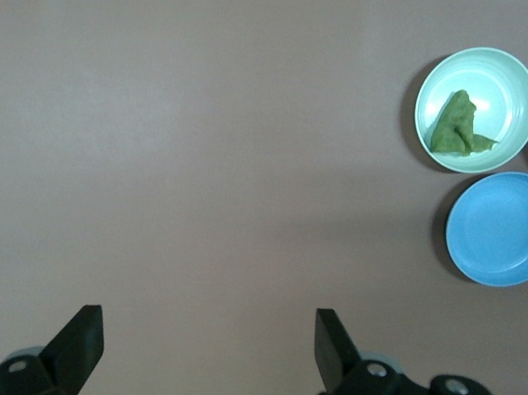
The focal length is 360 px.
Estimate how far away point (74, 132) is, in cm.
60.6
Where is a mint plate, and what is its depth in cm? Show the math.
Pixel: (499, 72)
Edges: (471, 48), (471, 172)
Span in pixels = 172 - 48 = 124 px
Real span ≈ 19.8 cm
Distance = focal length * real span / span in pixels = 360 * 19.8 / 124 = 57.5 cm
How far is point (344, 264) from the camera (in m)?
0.635
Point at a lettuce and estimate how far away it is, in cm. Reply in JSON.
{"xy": [459, 128], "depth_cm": 58.3}
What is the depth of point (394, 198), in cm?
62.1
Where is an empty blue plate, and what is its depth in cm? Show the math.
Pixel: (490, 228)
Edges: (486, 177), (486, 285)
Span in pixels = 285 - 177 = 108 px
Real span ≈ 18.7 cm
Distance = focal length * real span / span in pixels = 360 * 18.7 / 108 = 62.3 cm
